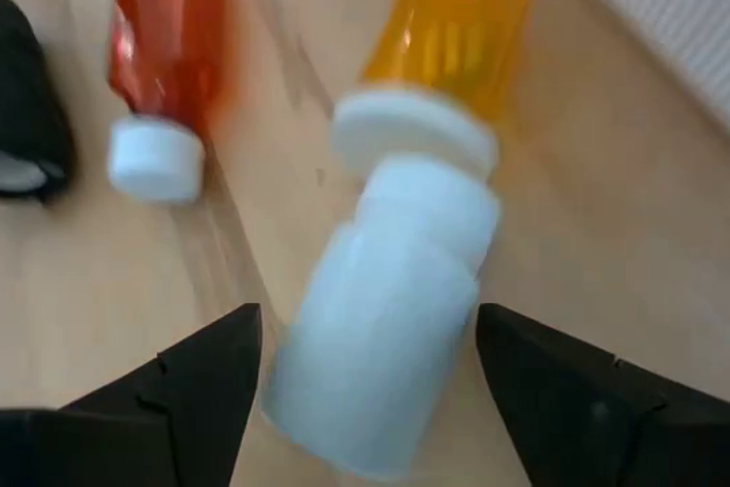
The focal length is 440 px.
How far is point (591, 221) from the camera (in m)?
0.12
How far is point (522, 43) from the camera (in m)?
0.14
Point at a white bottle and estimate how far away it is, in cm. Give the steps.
Position in the image: (367, 357)
Edge pixels: (318, 265), (474, 305)
Size in pixels = √((474 − 318)² + (305 − 265)²) = 161 px
Physical size ≈ 3.8 cm
Depth = focal length × physical size ÷ size in pixels = 440 × 3.8 ÷ 161 = 10.4 cm
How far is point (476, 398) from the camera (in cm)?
12.0
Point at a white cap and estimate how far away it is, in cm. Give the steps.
Position in the image: (156, 153)
Edge pixels: (110, 155), (201, 164)
Size in pixels = √((201 − 110)² + (164 − 155)²) = 91 px
Physical size ≈ 2.9 cm
Depth = focal length × physical size ÷ size in pixels = 440 × 2.9 ÷ 91 = 14.0 cm
